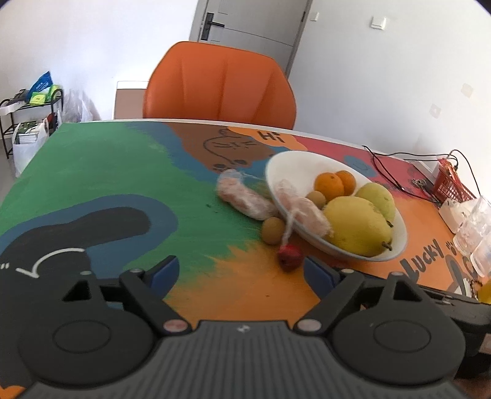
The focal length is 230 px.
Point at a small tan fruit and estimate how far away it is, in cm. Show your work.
Location: (273, 227)
Edge pixels: (268, 244), (276, 217)
Apparent size = √((276 − 268)² + (244 − 217)²) = 28 px
Real size ≈ 2.7 cm
Distance from the camera = focal length × real size / apparent size = 230 × 2.7 / 28 = 22.2 cm
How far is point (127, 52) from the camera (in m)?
1.242
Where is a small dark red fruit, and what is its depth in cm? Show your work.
Location: (290, 257)
Edge pixels: (278, 261), (302, 253)
Apparent size = √((302 − 278)² + (261 − 253)²) = 25 px
Real size ≈ 2.3 cm
Distance from the camera = focal length × real size / apparent size = 230 × 2.3 / 25 = 21.2 cm
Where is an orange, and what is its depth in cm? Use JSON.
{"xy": [328, 183], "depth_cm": 27.9}
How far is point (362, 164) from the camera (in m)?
0.491
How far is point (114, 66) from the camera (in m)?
1.274
